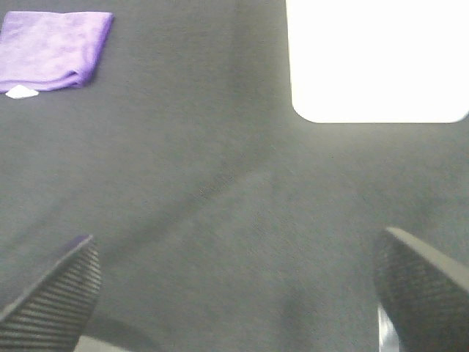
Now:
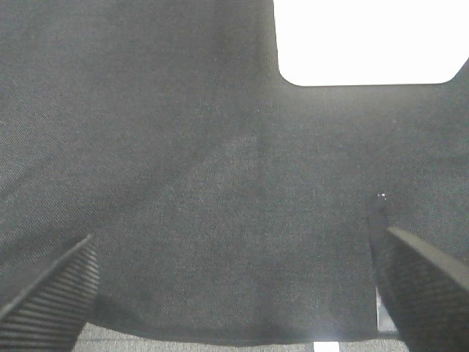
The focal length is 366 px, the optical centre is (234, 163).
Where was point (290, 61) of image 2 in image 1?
[304, 98]
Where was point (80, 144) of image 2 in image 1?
[106, 177]
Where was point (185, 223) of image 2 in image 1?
[203, 258]
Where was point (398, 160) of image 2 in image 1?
[406, 201]
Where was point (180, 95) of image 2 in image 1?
[199, 129]
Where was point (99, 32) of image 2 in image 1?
[123, 63]
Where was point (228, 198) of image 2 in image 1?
[243, 234]
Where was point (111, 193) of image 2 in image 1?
[135, 226]
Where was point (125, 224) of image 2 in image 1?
[148, 257]
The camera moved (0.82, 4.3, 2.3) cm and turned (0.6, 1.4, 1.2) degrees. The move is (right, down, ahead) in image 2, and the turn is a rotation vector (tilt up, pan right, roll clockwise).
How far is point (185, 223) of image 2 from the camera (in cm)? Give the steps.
Match in image 1: (203, 258)
Lens distortion: small
With the camera's turn undone = (203, 258) rotated by (-0.6, -1.4, -1.2) degrees = (196, 263)
Shift in y = 263 − 223 = 40 px
Pixels from centre = 263 − 163 = 100 px
Depth = (focal length × move down − pixels from centre × move ahead) / shift = (366 × 4.3 − 100 × 2.3) / 40 = (1573.8 − 230) / 40 = 1343.8 / 40 = 33.6 cm
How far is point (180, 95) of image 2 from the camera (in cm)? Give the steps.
Match in image 1: (199, 129)
Lens distortion: small
With the camera's turn undone = (199, 129) rotated by (-0.6, -1.4, -1.2) degrees = (189, 134)
Shift in y = 134 − 95 = 39 px
Pixels from centre = 134 − 163 = -29 px
Depth = (focal length × move down − pixels from centre × move ahead) / shift = (366 × 4.3 − (-29) × 2.3) / 39 = (1573.8 − (-66.7)) / 39 = 1640.5 / 39 = 42.1 cm
